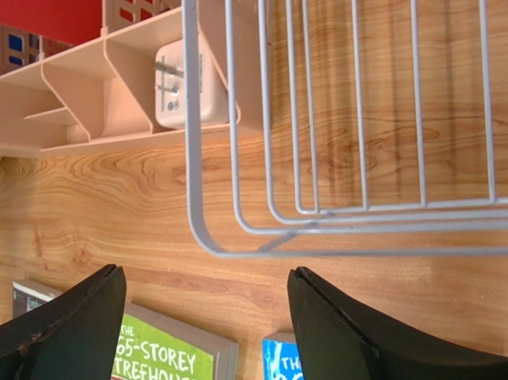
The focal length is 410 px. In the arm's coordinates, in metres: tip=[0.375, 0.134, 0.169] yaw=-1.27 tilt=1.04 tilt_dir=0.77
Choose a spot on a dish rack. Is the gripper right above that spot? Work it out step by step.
Dish rack: pixel (447, 161)
Going straight down, the gripper lands at: (347, 251)
Offset right in the image ≈ 0.058 m
Offset up in the image ≈ 0.053 m
Image right, in the arm's axes = (cos(yaw), sin(yaw)) = (cos(-1.27), sin(-1.27)) = (0.296, -0.955)
Image up, in the arm's axes = (-sin(yaw), cos(yaw)) = (0.955, 0.296)
Move = offset right · image right + offset up · image up = 0.058 · (0.296, -0.955) + 0.053 · (0.955, 0.296) = (0.068, -0.040) m
Goal = tip + move = (0.375, 0.134) + (0.068, -0.040) = (0.443, 0.094) m
Distance to move = √(0.068² + (-0.040)²) = 0.079 m
Lined up (within 0.02 m)? 0.079 ≥ 0.02, so no
